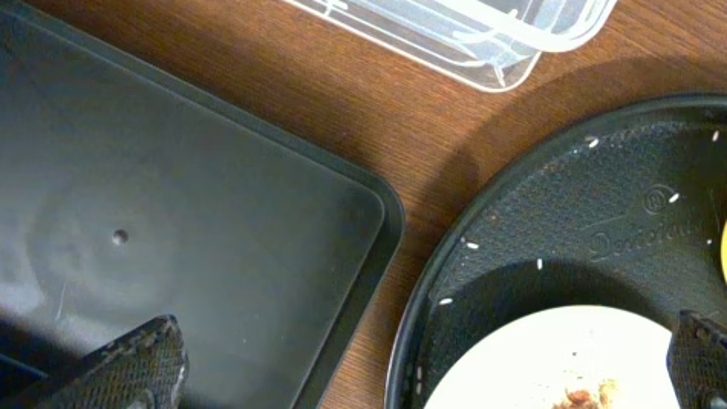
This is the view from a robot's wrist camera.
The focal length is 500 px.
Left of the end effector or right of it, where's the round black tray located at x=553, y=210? Right.
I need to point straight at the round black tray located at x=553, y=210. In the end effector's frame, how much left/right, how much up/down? 7.1 cm right / 7.9 cm down.
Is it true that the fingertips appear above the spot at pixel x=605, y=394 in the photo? Yes.
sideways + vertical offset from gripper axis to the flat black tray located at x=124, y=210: 16.6 cm left / 6.8 cm down.
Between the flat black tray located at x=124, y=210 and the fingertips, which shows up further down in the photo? The fingertips.
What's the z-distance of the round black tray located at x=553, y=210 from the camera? 28.9 cm.
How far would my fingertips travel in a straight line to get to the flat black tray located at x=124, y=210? 24.0 cm.
